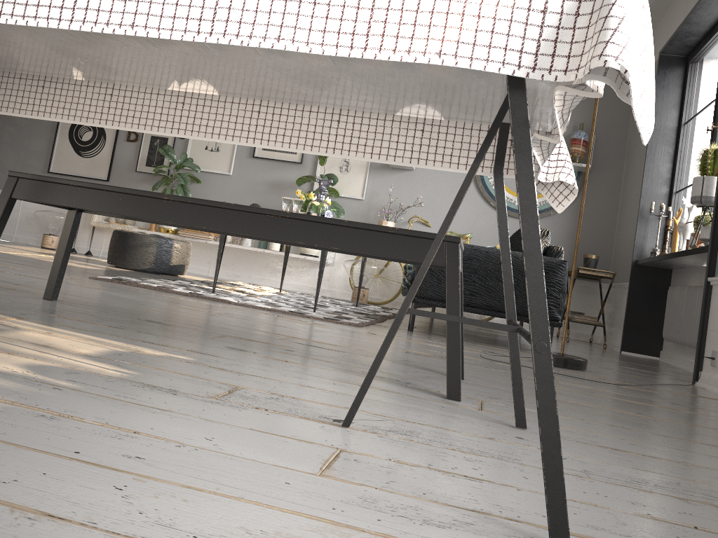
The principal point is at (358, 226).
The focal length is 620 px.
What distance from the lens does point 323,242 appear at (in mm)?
1874

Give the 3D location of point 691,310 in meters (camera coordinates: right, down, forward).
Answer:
(2.29, 0.58, 4.28)

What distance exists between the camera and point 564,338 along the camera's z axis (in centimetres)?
322

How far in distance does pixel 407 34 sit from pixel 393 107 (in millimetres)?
744

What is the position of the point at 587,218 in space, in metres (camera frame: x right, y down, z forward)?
(2.31, -0.08, 6.26)

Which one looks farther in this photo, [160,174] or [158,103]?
[160,174]

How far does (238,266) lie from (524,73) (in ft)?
20.6

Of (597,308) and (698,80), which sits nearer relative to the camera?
(698,80)

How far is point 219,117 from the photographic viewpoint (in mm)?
1779

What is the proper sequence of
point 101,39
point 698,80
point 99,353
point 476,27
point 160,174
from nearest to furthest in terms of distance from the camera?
point 476,27 < point 101,39 < point 99,353 < point 698,80 < point 160,174

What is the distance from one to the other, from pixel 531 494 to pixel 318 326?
2290mm

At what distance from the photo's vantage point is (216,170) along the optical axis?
23.1ft

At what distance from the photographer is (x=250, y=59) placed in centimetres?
140

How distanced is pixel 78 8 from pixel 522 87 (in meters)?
0.68

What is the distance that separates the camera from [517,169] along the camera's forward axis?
855mm

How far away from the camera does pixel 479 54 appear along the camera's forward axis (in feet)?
2.74

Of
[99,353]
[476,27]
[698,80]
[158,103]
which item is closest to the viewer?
[476,27]

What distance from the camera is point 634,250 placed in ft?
17.2

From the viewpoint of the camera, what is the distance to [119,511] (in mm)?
694

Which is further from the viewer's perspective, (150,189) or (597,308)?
(150,189)

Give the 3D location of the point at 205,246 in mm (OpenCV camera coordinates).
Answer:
(-1726, 229, 6989)

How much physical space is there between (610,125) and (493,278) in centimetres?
343

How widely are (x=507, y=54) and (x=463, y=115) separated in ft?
2.41
